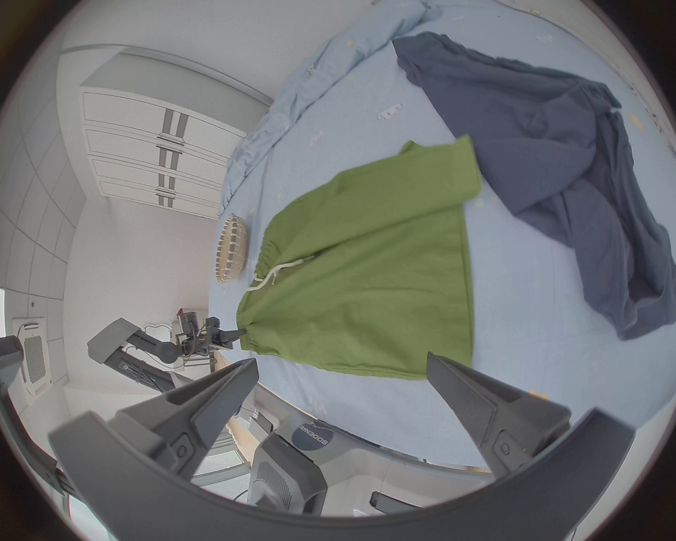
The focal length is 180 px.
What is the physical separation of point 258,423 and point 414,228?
57.2 cm

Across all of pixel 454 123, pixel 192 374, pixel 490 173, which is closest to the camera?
pixel 490 173

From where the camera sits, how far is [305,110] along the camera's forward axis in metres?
0.518

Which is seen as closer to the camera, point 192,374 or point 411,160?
point 411,160

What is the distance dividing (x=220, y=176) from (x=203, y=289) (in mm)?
2175

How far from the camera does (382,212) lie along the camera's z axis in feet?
0.751

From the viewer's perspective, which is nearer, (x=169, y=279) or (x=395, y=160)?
(x=395, y=160)

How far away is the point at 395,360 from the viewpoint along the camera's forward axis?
0.211 meters

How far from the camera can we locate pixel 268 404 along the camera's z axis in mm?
390

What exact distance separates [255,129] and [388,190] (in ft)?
3.398

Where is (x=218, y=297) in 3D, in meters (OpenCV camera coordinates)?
(-0.649, 0.147, 0.890)

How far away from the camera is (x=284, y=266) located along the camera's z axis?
344 mm

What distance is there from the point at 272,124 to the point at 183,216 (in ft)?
7.185

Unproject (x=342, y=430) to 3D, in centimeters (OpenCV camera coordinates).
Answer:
(1.0, 27.6, 25.4)

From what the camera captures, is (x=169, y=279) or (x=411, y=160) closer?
(x=411, y=160)

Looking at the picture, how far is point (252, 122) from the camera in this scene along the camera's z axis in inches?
43.24

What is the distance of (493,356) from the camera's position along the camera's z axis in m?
0.141

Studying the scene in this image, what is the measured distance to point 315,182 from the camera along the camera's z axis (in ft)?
1.296

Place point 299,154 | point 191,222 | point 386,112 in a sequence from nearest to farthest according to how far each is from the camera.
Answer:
point 386,112, point 299,154, point 191,222

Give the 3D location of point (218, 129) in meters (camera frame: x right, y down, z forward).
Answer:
(-0.866, -1.030, 0.973)

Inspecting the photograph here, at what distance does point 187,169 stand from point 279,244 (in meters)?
1.736

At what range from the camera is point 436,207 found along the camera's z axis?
7.56 inches

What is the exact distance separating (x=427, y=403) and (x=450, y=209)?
235mm
